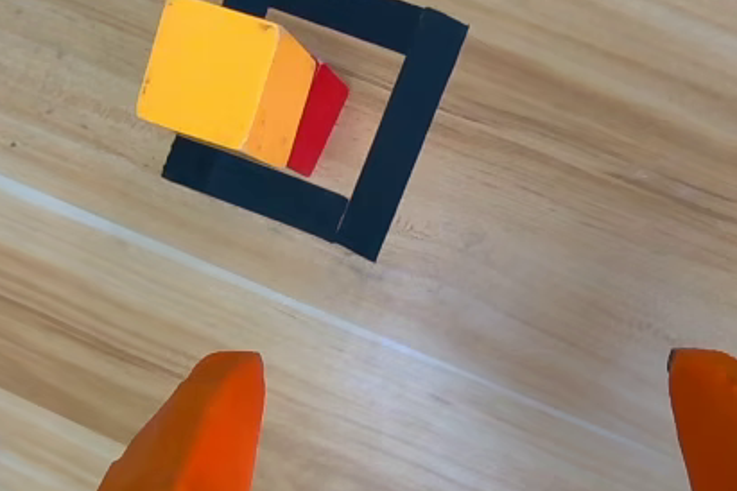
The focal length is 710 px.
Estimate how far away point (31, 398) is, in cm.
32.1
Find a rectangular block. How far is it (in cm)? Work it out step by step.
Position in the image: (329, 88)
Edge pixels: (303, 174), (335, 73)
Span in pixels = sqrt((335 - 303)^2 + (174 - 73)^2) = 106 px
Actual span: about 4.1 cm
Distance from the camera = focal length * actual span / span in pixels = 710 * 4.1 / 106 = 27.5 cm
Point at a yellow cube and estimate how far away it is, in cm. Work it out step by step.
Position in the image: (230, 74)
Edge pixels: (151, 56), (303, 103)
Span in pixels = sqrt((303 - 151)^2 + (103 - 56)^2) = 159 px
Actual span: about 5.0 cm
Distance from the camera = focal length * actual span / span in pixels = 710 * 5.0 / 159 = 22.3 cm
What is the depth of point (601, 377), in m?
0.29
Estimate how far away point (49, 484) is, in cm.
32.3
